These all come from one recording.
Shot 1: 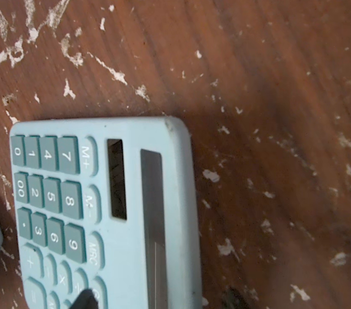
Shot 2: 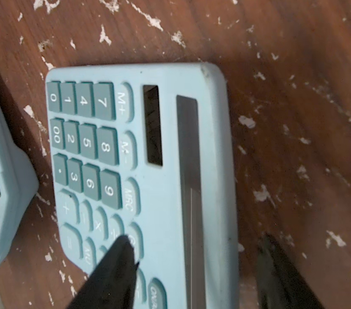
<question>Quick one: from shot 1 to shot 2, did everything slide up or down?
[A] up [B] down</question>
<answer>[A] up</answer>
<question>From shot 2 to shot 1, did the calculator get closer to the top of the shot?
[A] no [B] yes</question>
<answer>[A] no</answer>
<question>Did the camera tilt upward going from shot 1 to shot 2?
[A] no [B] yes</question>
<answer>[A] no</answer>
